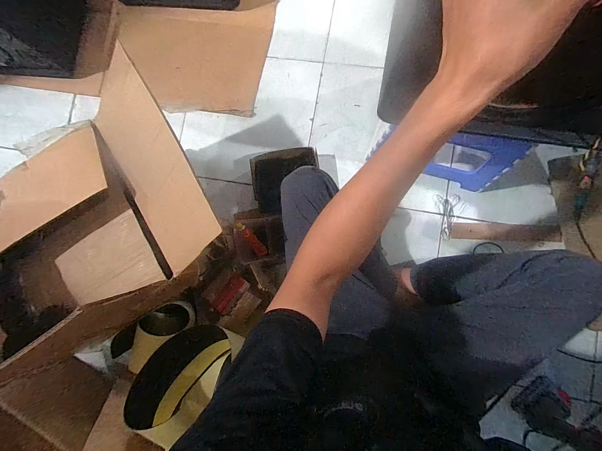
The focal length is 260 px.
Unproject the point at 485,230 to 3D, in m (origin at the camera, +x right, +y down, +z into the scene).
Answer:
(0.486, 0.014, 0.699)

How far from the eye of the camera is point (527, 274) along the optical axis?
518mm

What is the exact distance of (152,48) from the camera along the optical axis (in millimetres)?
834

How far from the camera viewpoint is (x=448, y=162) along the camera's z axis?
0.739 meters

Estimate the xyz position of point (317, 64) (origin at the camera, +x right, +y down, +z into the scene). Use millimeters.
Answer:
(49, -485, 798)

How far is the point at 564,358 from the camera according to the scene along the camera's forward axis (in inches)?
27.44

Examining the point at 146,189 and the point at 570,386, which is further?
the point at 570,386

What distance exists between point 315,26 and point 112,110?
622 mm

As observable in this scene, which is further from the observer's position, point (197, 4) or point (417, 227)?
point (197, 4)

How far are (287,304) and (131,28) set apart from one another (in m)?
1.060

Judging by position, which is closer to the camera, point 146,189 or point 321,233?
point 321,233

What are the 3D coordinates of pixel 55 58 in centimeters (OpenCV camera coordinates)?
(-78.0, -53.1, 84.1)

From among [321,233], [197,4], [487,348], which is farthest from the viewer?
[197,4]

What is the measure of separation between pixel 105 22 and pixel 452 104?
119.3 cm

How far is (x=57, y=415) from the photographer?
0.696m

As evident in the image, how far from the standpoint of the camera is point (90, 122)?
0.594 m

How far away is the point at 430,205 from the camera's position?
72.9 cm

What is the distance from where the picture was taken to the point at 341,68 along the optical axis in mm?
781

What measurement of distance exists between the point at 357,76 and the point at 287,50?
23.2 centimetres

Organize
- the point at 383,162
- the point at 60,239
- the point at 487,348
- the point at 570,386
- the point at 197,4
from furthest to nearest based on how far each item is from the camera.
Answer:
the point at 197,4 → the point at 570,386 → the point at 60,239 → the point at 487,348 → the point at 383,162

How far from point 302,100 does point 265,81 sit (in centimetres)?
13.0

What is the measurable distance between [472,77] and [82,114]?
1145mm

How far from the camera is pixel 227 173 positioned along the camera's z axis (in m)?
0.785
